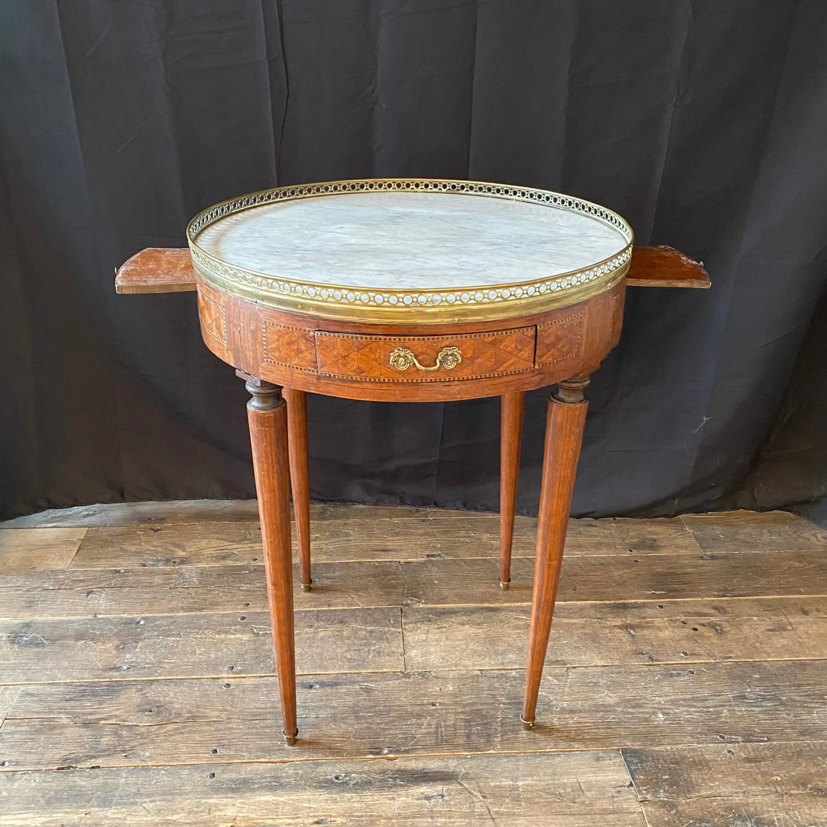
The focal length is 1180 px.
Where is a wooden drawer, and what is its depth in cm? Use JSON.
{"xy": [424, 356], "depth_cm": 160.6}
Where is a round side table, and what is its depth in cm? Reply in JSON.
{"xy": [409, 336], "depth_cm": 159.1}
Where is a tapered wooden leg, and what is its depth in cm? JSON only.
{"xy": [276, 529], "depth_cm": 180.9}
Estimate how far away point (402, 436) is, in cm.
256.4
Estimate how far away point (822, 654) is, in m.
2.160
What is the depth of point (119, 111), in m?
2.232
